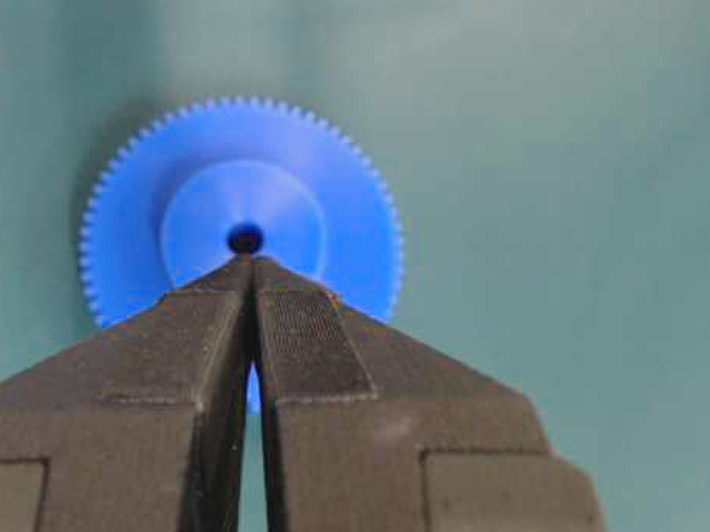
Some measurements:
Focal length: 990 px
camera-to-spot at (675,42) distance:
37.3 centimetres
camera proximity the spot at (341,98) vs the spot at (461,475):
the spot at (461,475)
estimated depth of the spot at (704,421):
33.9 centimetres
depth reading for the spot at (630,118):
36.2 centimetres
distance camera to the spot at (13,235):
31.9 centimetres
